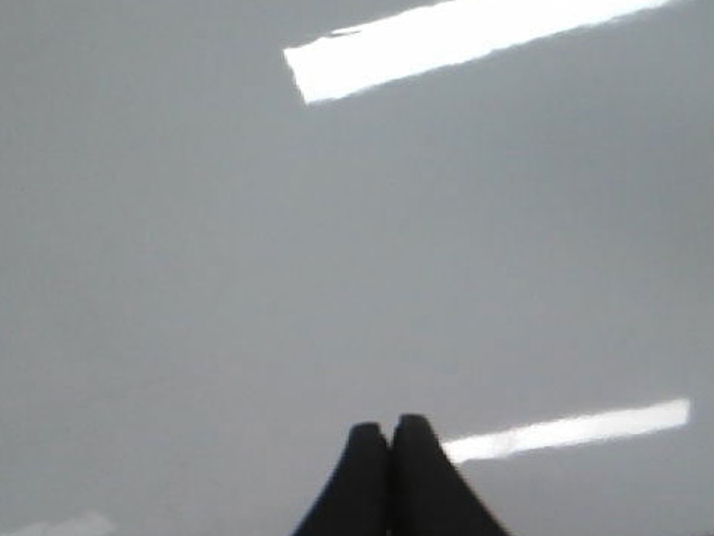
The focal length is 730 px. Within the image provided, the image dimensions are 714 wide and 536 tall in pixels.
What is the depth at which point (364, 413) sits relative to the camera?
28.6cm

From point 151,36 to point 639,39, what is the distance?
219 millimetres

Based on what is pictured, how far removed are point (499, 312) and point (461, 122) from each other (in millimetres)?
83

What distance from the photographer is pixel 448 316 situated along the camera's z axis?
28.8 centimetres

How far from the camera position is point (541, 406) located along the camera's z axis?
27.3 cm

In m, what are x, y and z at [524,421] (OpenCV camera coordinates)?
(0.063, 0.058, 0.273)

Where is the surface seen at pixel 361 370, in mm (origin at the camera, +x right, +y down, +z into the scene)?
(2, 41, 290)

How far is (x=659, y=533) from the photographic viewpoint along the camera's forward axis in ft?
0.836

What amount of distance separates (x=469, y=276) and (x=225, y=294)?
0.335ft

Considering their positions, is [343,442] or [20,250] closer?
[343,442]

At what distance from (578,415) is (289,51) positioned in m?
0.200

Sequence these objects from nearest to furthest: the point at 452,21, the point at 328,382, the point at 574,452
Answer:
the point at 574,452
the point at 328,382
the point at 452,21

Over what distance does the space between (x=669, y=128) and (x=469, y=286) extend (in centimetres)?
10.3

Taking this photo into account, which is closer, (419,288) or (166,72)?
(419,288)

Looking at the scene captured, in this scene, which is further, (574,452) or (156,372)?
(156,372)

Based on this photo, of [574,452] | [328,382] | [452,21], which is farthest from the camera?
[452,21]

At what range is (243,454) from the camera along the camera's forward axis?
29.2cm

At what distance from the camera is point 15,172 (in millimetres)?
346

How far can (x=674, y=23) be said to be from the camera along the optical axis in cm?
30.0

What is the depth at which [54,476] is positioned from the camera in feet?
1.004

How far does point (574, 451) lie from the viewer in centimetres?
26.7

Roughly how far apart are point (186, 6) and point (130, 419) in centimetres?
19.1

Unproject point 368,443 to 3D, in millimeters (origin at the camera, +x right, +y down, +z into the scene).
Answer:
(2, 25, 103)
